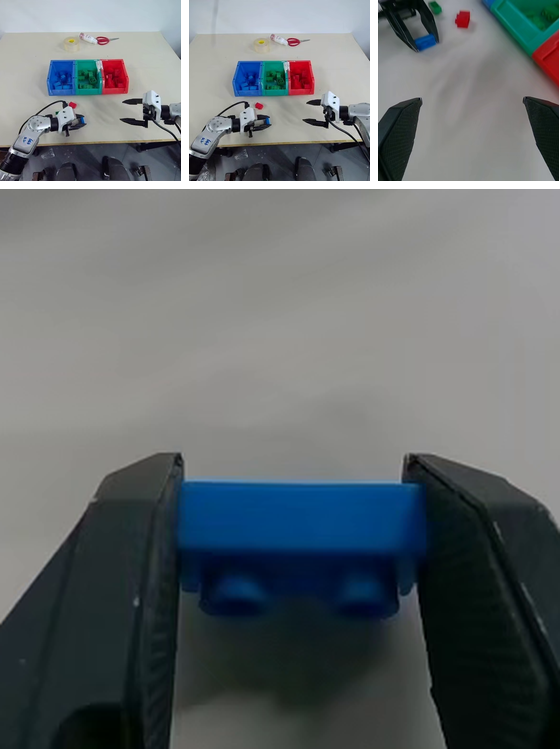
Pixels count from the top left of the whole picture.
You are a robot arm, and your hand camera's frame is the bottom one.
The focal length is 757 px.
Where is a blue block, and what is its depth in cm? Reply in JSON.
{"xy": [301, 533], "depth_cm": 9.6}
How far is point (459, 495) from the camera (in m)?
0.087
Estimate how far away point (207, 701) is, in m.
0.094
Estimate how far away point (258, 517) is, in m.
0.097
